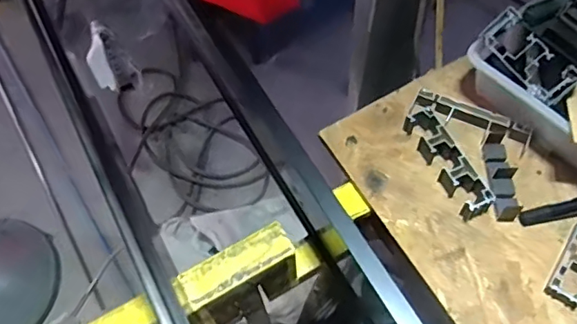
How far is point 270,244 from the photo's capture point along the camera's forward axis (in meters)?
0.589

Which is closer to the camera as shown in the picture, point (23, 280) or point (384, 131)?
point (384, 131)

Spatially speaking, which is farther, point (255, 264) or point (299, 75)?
point (299, 75)

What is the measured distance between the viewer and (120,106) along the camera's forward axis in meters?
1.795

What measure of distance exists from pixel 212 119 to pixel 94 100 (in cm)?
42.6

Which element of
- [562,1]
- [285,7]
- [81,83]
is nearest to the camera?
[562,1]

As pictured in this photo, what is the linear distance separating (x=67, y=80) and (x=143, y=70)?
447 millimetres

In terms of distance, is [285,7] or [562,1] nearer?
[562,1]

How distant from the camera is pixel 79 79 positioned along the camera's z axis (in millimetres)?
2056

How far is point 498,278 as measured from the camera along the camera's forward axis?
1.763 feet

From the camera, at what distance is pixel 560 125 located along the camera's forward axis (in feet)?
1.831

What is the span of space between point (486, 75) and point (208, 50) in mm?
355

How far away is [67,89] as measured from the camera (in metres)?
2.038

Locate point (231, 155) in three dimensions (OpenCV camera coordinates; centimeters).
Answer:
(-18.9, -2.3, 173.3)

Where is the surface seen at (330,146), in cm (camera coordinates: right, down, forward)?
(5.2, -1.9, 63.4)

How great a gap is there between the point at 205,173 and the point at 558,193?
4.191 ft

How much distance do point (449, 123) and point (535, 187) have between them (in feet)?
0.399

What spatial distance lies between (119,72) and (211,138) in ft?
2.055

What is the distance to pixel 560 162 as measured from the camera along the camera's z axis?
60.3cm

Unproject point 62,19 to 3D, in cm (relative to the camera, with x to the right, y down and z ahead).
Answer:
(-91.5, -57.6, 212.0)

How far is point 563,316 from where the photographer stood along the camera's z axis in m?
0.521

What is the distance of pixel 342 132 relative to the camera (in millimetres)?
639

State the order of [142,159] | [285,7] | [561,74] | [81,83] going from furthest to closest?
[81,83]
[142,159]
[285,7]
[561,74]
